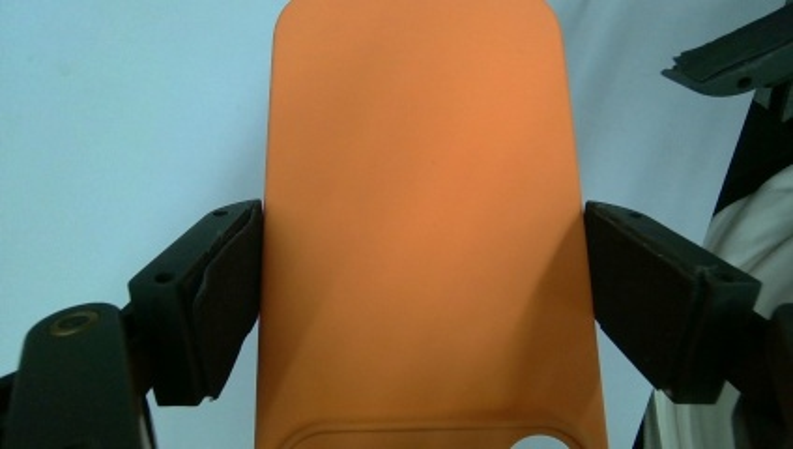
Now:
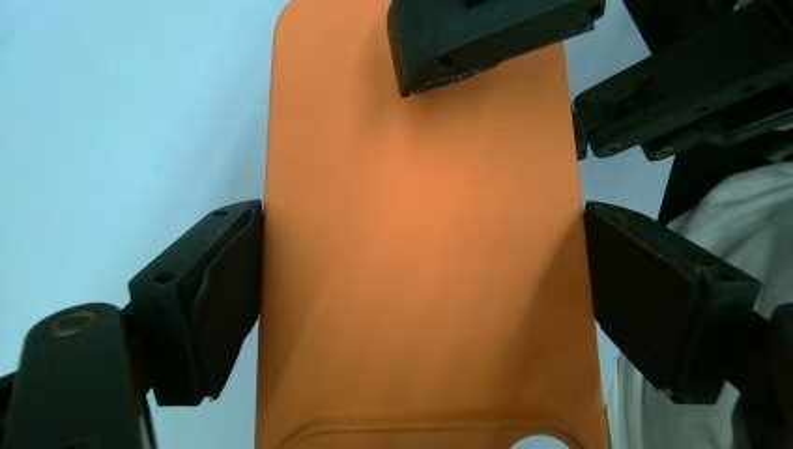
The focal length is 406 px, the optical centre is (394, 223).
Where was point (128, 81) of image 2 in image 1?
[217, 28]
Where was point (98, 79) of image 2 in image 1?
[190, 25]
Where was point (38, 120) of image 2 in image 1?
[136, 59]
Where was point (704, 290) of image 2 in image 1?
on the gripper
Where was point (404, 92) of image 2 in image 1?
moved
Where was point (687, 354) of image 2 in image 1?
on the gripper
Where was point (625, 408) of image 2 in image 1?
hidden
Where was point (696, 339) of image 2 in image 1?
on the gripper
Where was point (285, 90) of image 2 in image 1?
moved
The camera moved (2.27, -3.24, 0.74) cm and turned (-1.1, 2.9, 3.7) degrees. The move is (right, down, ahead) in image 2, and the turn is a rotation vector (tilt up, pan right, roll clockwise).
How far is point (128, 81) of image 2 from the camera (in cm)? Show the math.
In image 1: (217, 28)
Lens distortion: small
Without the rotation = (217, 28) rotated by (1.1, -2.9, -3.7) degrees = (177, 26)
Parallax in y = 26 - 81 = -55 px
Pixels from centre = 26 - 223 = -197 px
Depth = (focal length * move down - pixels from centre * move ahead) / parallax = (406 * (-3.24) - (-197) * 0.74) / (-55) = (-1315.44 - (-145.78)) / (-55) = -1169.66 / (-55) = 21.3 cm
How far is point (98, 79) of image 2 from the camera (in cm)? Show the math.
In image 1: (190, 25)
Lens distortion: small
Without the rotation = (190, 25) rotated by (1.1, -2.9, -3.7) degrees = (148, 24)
Parallax in y = 24 - 79 = -55 px
Pixels from centre = 24 - 223 = -199 px
Depth = (focal length * move down - pixels from centre * move ahead) / parallax = (406 * (-3.24) - (-199) * 0.74) / (-55) = (-1315.44 - (-147.26)) / (-55) = -1168.18 / (-55) = 21.2 cm
